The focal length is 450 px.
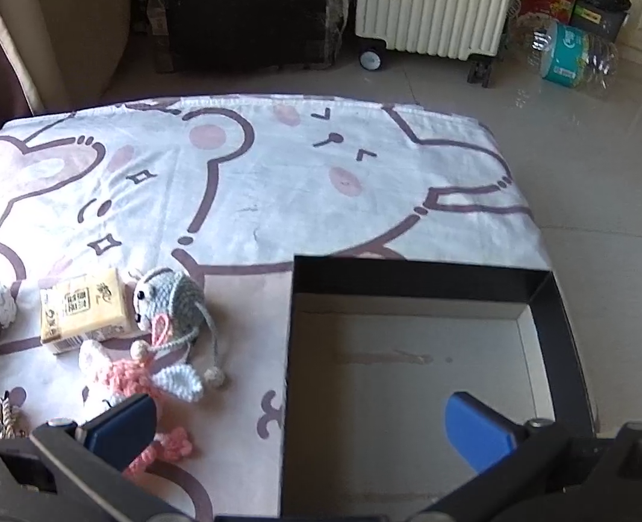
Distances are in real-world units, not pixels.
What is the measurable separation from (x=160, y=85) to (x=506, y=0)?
799mm

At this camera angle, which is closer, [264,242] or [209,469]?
[209,469]

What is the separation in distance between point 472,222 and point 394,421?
227mm

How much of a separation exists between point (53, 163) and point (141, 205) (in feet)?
0.58

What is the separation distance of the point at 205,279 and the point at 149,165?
0.18 metres

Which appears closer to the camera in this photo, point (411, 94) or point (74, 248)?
point (74, 248)

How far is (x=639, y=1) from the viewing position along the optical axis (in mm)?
1139

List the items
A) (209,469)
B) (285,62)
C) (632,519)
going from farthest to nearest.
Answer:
(285,62), (209,469), (632,519)

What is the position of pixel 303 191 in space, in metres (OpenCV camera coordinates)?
(-0.018, -0.070, 0.450)

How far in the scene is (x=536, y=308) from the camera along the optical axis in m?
0.33

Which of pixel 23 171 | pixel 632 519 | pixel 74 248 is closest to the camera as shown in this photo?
pixel 632 519

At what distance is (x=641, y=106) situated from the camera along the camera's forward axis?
1072 millimetres

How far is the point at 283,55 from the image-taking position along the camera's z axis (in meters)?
0.92

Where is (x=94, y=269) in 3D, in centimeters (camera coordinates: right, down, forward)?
(-20.6, 0.6, 37.4)

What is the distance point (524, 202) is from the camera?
1.553 ft

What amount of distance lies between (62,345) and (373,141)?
392 millimetres

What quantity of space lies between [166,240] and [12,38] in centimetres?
41.1

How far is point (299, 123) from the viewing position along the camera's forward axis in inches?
20.61

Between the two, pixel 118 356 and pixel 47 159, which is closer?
pixel 118 356

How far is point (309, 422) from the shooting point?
297 mm

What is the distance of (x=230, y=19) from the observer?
84.0cm

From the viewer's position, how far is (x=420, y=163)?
49.0 cm

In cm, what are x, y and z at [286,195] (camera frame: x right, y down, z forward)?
(-3.4, -6.5, 44.5)
